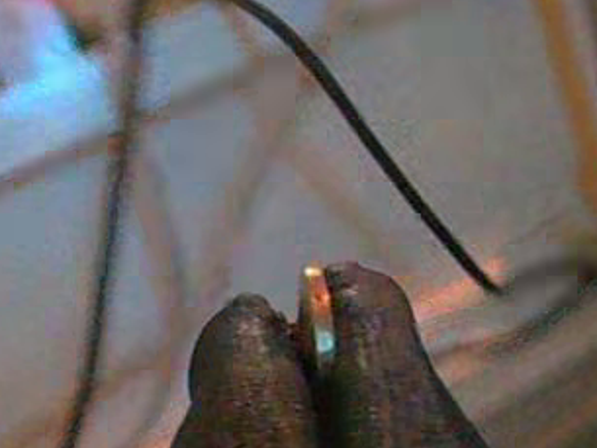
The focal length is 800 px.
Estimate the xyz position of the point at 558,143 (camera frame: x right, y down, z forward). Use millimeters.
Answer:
(147, -44, 464)

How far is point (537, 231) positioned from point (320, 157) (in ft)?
0.47

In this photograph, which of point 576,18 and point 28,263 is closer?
point 28,263

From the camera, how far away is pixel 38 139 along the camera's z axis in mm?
345

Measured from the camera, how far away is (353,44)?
1.348 feet

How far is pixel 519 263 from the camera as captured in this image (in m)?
0.46

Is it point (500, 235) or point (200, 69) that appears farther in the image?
point (500, 235)

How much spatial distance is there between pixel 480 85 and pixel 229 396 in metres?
0.39

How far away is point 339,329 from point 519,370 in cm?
36.8

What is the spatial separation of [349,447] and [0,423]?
13.07 inches

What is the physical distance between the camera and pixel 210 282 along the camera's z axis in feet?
1.31

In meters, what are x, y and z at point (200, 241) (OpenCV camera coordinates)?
(-0.049, 0.010, 0.395)

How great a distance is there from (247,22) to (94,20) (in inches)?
2.80

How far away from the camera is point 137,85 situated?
34.7cm

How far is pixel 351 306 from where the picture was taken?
88 mm

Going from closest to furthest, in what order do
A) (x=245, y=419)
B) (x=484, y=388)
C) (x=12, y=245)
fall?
(x=245, y=419) < (x=12, y=245) < (x=484, y=388)

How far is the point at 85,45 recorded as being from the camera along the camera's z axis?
15.25 inches

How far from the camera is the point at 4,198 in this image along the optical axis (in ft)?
1.16

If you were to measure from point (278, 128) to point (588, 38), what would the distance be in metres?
0.17

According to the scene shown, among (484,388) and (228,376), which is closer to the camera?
(228,376)

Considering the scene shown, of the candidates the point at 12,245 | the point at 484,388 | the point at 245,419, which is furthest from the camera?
the point at 484,388

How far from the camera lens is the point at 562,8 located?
1.450 ft

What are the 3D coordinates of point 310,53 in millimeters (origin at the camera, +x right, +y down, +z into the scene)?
(4, -68, 325)
